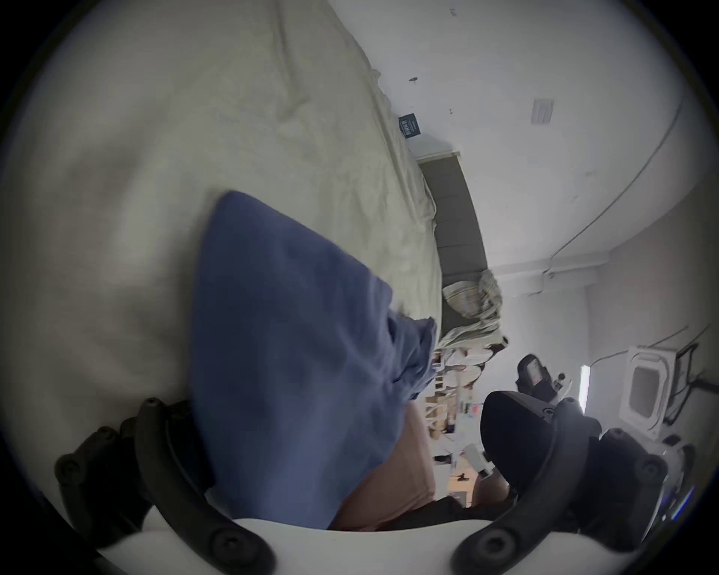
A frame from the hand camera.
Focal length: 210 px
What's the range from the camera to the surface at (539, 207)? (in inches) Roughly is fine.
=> 68 inches
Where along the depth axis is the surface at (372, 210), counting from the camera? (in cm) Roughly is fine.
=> 27 centimeters
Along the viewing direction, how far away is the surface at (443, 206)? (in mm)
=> 1117 millimeters
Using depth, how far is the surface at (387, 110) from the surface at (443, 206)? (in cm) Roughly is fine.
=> 68 centimeters
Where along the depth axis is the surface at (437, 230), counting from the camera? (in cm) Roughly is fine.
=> 111 centimeters
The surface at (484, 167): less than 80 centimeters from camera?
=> No
